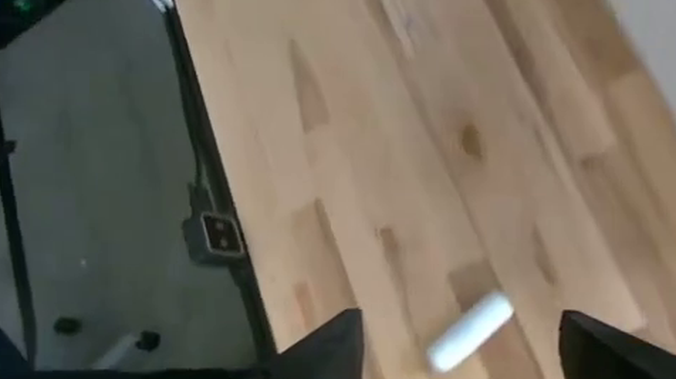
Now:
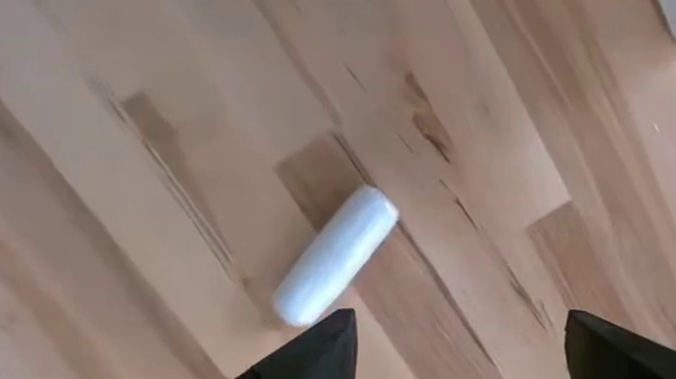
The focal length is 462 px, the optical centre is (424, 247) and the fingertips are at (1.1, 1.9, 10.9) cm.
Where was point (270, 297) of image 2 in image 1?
[426, 350]
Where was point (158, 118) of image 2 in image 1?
[394, 240]
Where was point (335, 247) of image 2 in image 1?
[470, 325]
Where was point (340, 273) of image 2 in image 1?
[469, 342]
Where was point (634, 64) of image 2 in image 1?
out of view
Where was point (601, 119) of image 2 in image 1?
[673, 271]
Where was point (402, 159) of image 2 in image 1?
[522, 279]
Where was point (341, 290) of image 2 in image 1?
[469, 354]
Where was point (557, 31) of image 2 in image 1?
[640, 211]
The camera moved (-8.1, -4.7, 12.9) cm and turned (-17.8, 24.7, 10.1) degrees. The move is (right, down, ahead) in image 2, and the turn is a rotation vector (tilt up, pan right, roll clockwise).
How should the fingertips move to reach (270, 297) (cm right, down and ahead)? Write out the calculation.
Match in image 1: (426, 350)
Lens distortion: small
With the camera's turn undone = (426, 350) rotated by (17.8, -24.7, -10.1) degrees = (223, 223)
Parallax in y = 223 - 297 = -74 px
Pixels from centre = 223 - 247 = -24 px
Depth = (focal length × move down - pixels from centre × move ahead) / parallax = (462 × (-4.7) - (-24) × 12.9) / (-74) = (-2171.4 - (-309.6)) / (-74) = -1861.8 / (-74) = 25.2 cm
Right of the camera = (x - centre x) × depth / focal length = (270 - 424) × 25.2 / 462 = -8.4 cm
Down from the camera = (y - centre y) × depth / focal length = (297 - 247) × 25.2 / 462 = 2.7 cm
Offset = (right, down, depth) - fingertips = (-8.4, 2.7, 25.2) - (1.1, 1.9, 10.9) = (-9.5, 0.8, 14.3) cm
If I closed now, would that point be between the fingertips? no
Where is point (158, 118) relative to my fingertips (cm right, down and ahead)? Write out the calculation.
Match in image 1: (394, 240)
Lens distortion: small, but the point shifts too little to triangulate reliably
Depth by eye ≈ 22.8 cm
Right of the camera ≈ -13.3 cm
Down from the camera ≈ -6.4 cm
Offset = (right, down, depth) - fingertips = (-13.3, -6.4, 22.8) - (1.1, 1.9, 10.9) = (-14.4, -8.3, 11.9) cm
If I closed now, would that point be between the fingertips? no
